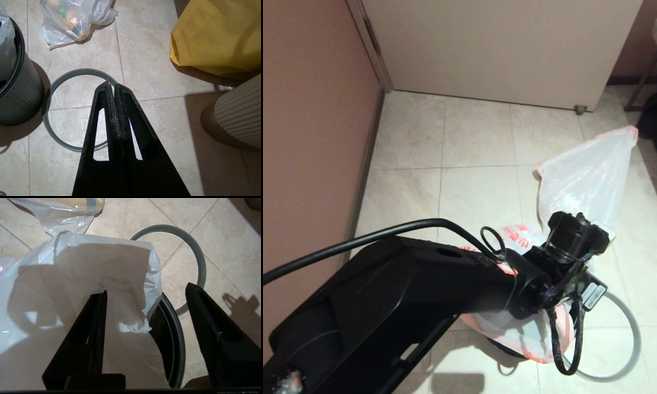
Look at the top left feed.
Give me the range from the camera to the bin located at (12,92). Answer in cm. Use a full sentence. Looking through the camera, the bin located at (12,92) is about 44.3 cm away.
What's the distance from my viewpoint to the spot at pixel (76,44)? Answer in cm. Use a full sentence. From the viewpoint of this photo, the spot at pixel (76,44) is 71.9 cm away.
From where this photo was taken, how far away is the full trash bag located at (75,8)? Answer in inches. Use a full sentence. In this image, the depth of the full trash bag located at (75,8) is roughly 26.7 in.
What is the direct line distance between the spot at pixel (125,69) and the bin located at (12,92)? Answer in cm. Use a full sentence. distance from the spot at pixel (125,69) to the bin located at (12,92) is roughly 36.4 cm
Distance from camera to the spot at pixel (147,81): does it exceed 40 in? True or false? False.
